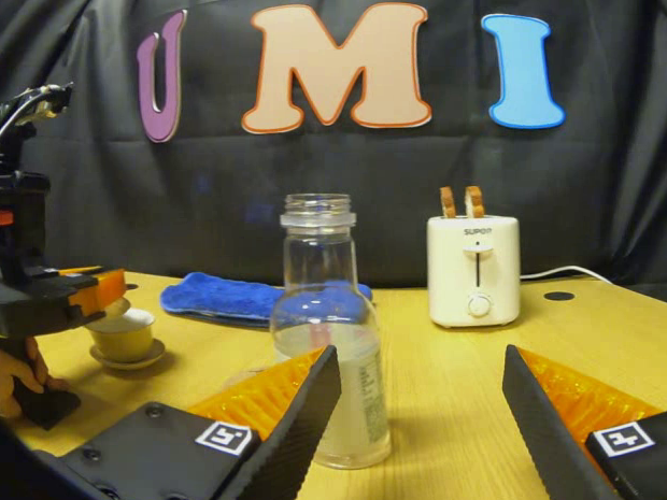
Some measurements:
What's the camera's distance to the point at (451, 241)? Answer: Estimated at 42.3 centimeters.
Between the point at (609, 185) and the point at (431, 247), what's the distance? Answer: About 45.3 centimeters, straight-line.
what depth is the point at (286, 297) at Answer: It's roughly 19.0 centimeters from the lens.
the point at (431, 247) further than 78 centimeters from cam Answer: no
